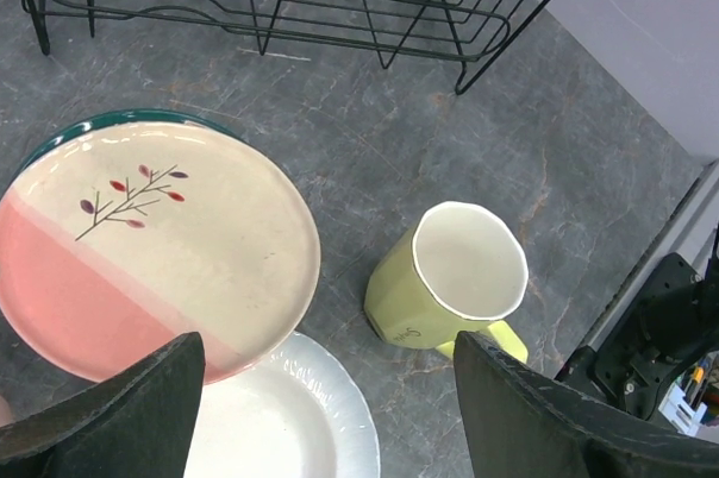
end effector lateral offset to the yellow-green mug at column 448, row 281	right by 8 cm
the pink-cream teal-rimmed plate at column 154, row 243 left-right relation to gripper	left
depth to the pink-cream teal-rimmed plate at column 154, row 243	35 cm
